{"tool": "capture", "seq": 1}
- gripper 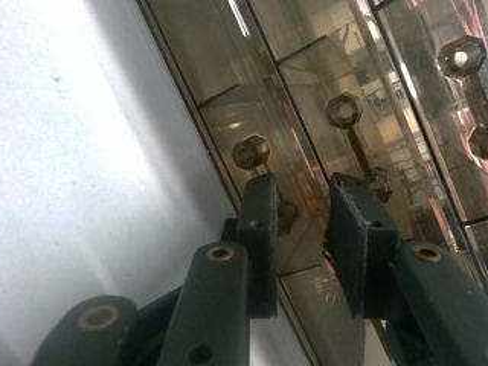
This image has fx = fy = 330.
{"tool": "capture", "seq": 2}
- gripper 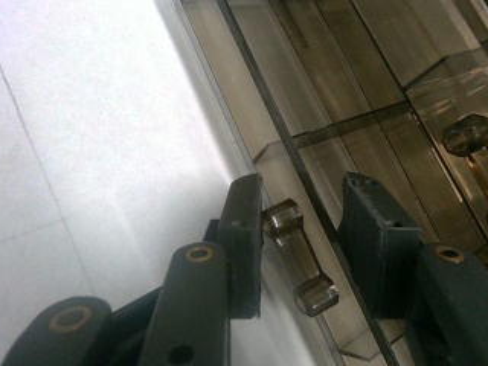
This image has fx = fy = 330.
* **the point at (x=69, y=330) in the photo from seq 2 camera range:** 2.1 inches
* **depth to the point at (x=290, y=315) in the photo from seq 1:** 5.1 inches
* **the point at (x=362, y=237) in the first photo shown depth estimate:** 2.7 inches
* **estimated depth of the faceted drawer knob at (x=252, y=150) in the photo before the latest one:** 4.4 inches
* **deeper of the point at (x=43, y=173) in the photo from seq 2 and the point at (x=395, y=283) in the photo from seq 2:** the point at (x=43, y=173) in the photo from seq 2
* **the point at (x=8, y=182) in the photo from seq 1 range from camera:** 2.6 inches
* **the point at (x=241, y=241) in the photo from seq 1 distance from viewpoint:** 2.9 inches
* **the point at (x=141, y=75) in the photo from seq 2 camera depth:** 4.8 inches
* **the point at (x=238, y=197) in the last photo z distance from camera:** 3.3 inches
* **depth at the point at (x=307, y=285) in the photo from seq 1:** 4.6 inches
